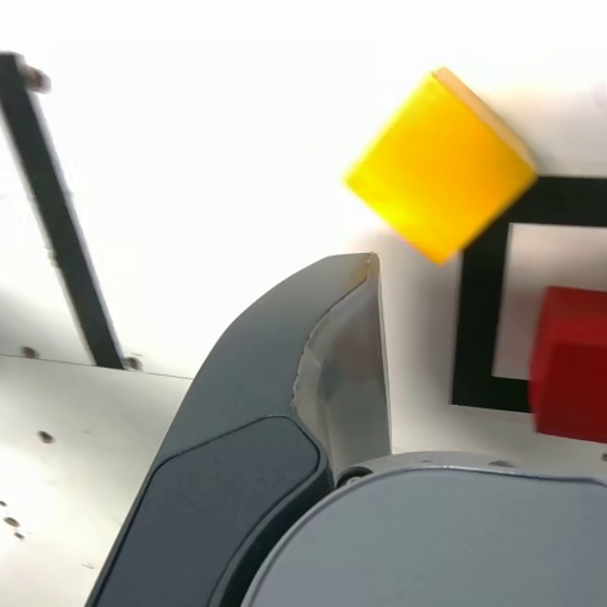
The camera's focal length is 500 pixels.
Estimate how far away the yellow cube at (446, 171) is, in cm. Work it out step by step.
Real size: about 3.9 cm
Edges: (392, 122), (495, 217)
Size in pixels = sqrt((495 - 392)^2 + (217 - 122)^2) = 140 px
Depth = focal length * real size / size in pixels = 500 * 3.9 / 140 = 13.9 cm
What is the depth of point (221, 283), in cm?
22.1
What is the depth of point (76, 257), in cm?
23.0
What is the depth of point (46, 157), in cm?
20.8
